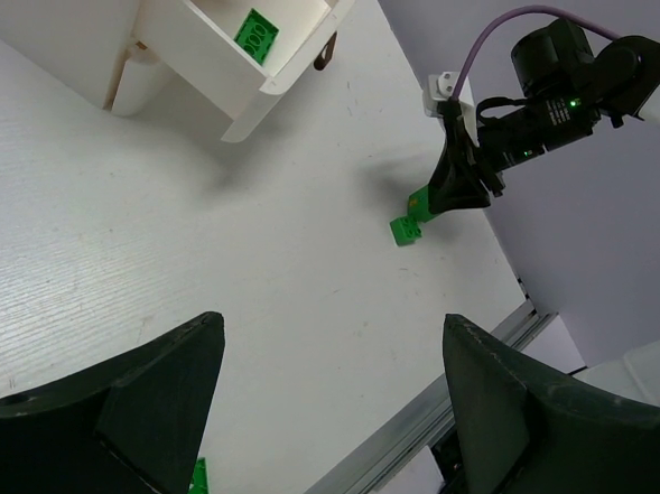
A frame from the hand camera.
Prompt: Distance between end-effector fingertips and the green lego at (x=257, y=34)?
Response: 14.4 inches

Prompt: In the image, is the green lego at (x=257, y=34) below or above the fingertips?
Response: above

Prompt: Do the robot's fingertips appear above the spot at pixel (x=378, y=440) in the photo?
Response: yes

